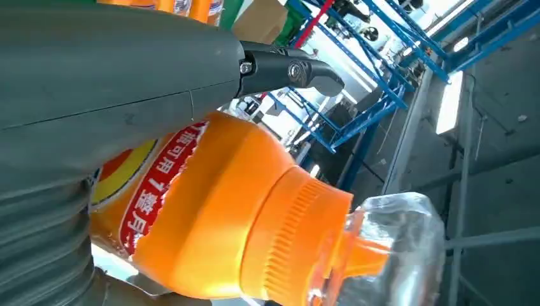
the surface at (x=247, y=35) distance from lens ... 88.4 cm
